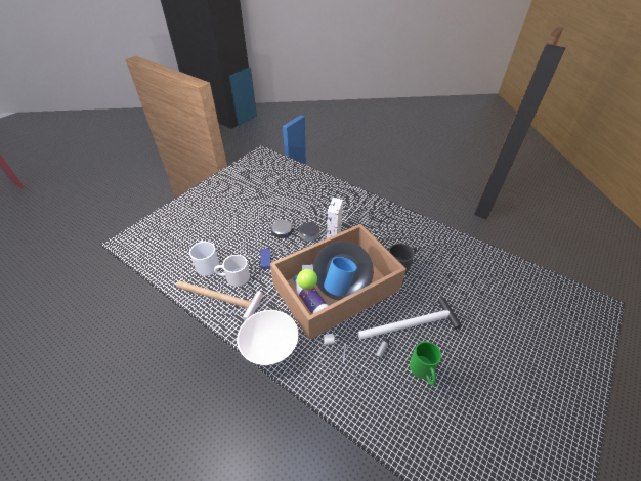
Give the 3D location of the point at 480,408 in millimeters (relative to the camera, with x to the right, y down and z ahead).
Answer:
(451, 474, 1003)

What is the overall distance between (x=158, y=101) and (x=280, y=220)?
1370 millimetres

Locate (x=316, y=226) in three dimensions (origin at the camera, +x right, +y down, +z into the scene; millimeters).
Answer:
(-15, -56, 1466)

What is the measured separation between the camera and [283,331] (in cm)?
115.6

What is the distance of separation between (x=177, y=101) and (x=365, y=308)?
169.1 cm

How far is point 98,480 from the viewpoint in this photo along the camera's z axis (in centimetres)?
158.9

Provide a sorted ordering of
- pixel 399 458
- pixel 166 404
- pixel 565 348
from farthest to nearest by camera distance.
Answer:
pixel 166 404 > pixel 565 348 > pixel 399 458

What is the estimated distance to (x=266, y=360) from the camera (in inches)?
42.73

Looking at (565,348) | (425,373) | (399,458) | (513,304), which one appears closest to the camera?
(399,458)

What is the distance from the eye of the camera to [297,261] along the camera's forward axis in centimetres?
127.1

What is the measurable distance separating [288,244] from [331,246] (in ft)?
0.85

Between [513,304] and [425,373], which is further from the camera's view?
[513,304]

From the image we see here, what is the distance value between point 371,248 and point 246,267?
0.46 m

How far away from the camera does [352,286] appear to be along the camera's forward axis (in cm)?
123.1

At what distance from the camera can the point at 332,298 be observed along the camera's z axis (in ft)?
3.98

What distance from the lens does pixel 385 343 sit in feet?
3.67

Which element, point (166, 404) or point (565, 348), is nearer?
point (565, 348)

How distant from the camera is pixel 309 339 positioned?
3.751 feet

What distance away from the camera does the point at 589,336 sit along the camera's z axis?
1164 mm

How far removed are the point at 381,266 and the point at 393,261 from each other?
0.10 meters

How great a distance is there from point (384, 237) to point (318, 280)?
395 mm

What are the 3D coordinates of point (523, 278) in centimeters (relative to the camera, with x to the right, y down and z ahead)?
(75.7, 14.4, 132.8)

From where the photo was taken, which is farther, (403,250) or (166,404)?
(166,404)
